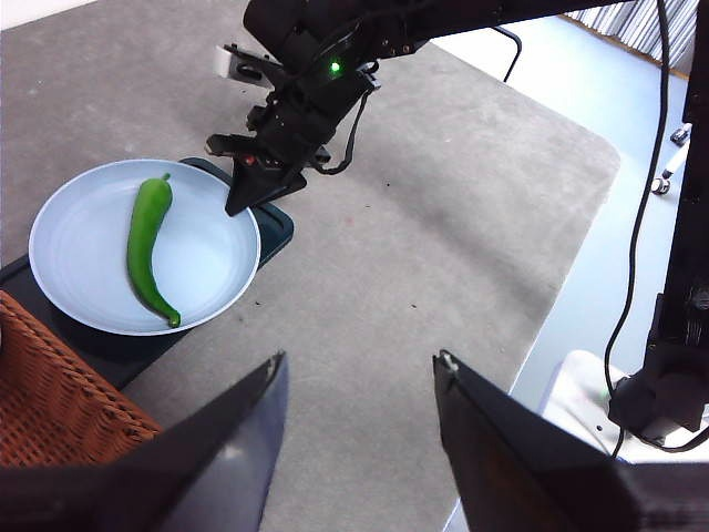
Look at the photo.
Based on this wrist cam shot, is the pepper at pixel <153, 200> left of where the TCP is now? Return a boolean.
True
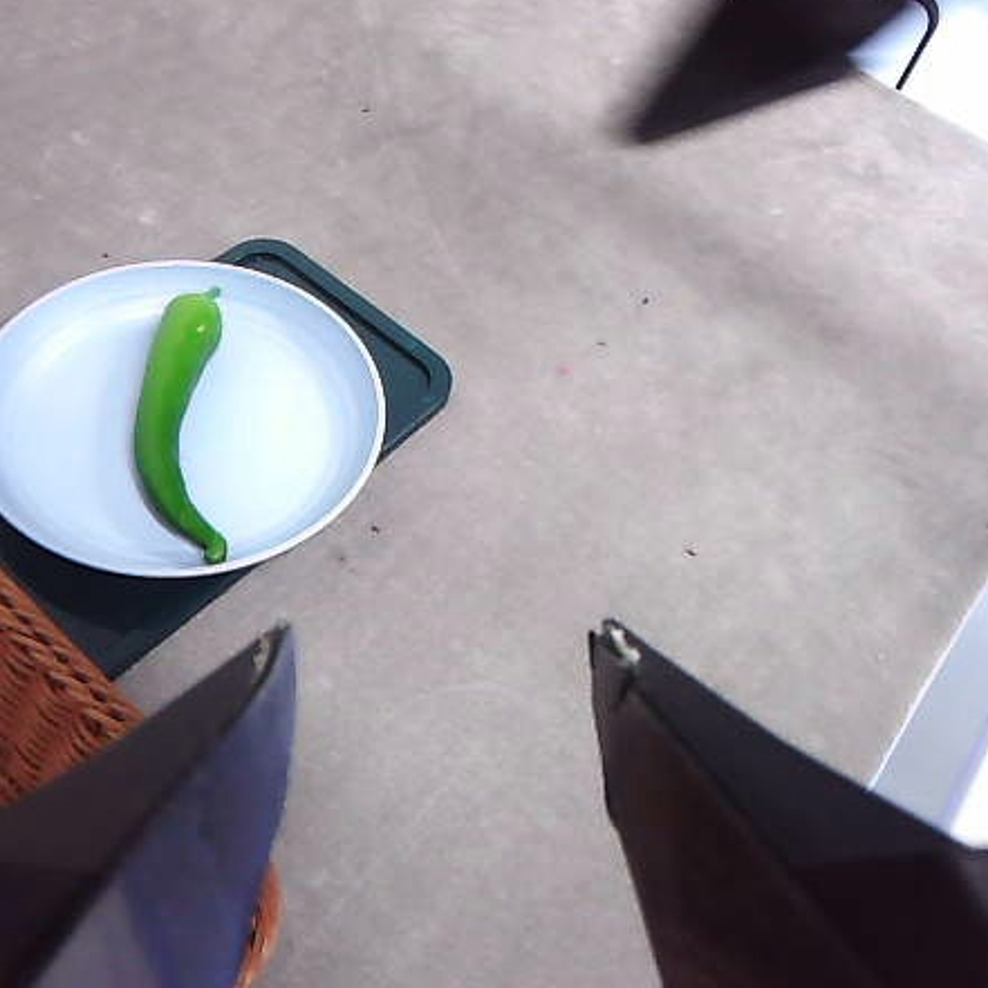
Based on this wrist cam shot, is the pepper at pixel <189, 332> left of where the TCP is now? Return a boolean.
True
